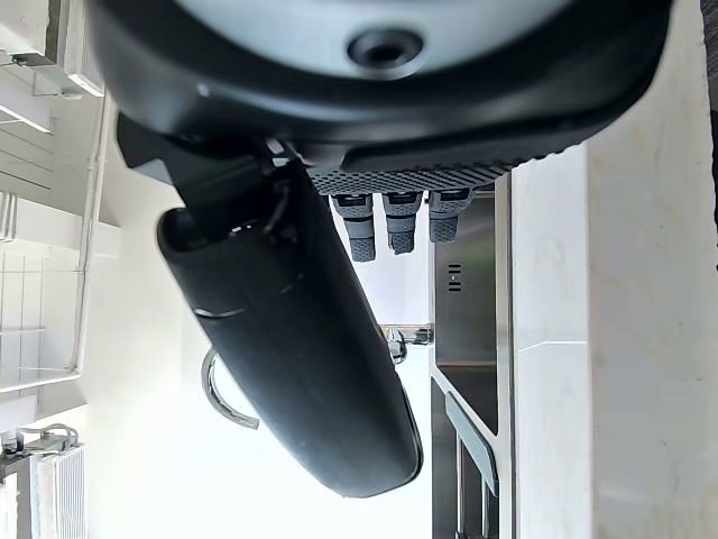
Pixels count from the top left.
(1) Does pixel (634,258) lie beyond 0.06m of the camera?
A. Yes B. No
Solution: A
(2) Can you tell if pixel (178,91) is more than 0.07m away from the camera?
A. No B. Yes
Solution: A
(3) how far away is pixel (643,140) from pixel (434,227)
A. 0.097m B. 0.192m
Solution: A
(4) So how far away from us is pixel (652,322) in this picture?
A. 0.314m B. 0.149m C. 0.216m
Solution: B
(5) For this image, determine the depth of pixel (586,384).
A. 0.072m B. 0.105m C. 0.153m D. 0.049m
Solution: C
(6) Pixel (616,268) is how far from the camera?
A. 0.151m B. 0.087m
Solution: A
